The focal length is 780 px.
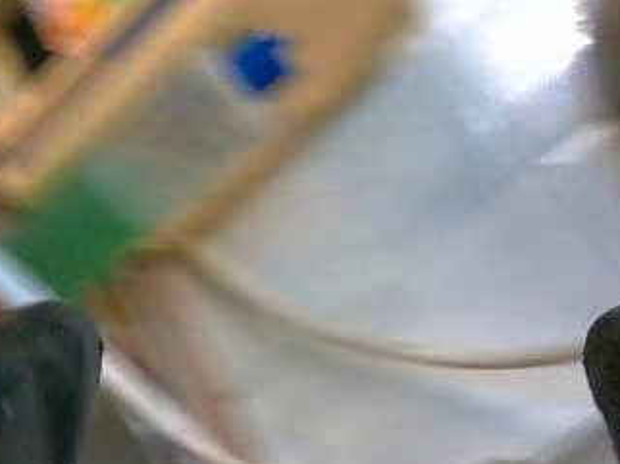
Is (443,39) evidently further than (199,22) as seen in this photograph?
Yes

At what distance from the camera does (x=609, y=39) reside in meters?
0.45

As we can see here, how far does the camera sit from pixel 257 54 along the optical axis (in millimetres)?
412

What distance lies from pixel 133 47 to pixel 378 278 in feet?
0.72

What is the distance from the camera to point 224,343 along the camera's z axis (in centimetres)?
56.5

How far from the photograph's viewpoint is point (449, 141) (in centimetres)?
54.4

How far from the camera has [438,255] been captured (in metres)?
0.52

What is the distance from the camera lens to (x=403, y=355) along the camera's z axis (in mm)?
505

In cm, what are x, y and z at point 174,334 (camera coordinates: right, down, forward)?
(-10.2, 7.6, 56.4)

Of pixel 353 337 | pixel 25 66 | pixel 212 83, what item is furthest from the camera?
pixel 353 337

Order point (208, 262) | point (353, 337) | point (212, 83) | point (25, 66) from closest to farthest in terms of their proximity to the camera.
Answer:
point (212, 83)
point (25, 66)
point (353, 337)
point (208, 262)

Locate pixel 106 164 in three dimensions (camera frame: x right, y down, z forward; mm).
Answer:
(-109, -35, 410)

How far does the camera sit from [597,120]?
1.685ft

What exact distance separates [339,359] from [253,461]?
94 mm

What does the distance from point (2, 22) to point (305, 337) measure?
0.929 feet

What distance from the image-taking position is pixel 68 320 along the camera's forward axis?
9.2 cm

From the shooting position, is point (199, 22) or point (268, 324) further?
point (268, 324)

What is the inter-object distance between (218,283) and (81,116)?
0.18m

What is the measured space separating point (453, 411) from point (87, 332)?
0.42 meters

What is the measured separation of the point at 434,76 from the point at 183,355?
0.27m

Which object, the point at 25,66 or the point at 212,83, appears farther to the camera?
the point at 25,66

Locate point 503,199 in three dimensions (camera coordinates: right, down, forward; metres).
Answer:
(0.126, -0.021, 0.518)

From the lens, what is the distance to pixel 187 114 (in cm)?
40.0
